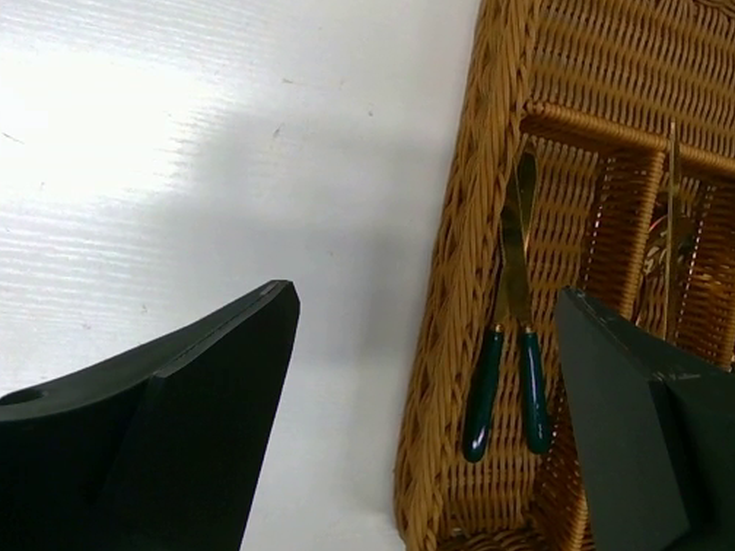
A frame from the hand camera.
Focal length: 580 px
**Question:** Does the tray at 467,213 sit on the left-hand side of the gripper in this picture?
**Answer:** Nope.

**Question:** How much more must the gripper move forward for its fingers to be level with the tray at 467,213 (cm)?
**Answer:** 10.5 centimetres.

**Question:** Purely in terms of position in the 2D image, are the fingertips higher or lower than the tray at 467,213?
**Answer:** Lower.

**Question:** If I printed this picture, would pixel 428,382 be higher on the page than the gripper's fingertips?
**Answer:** Nope.

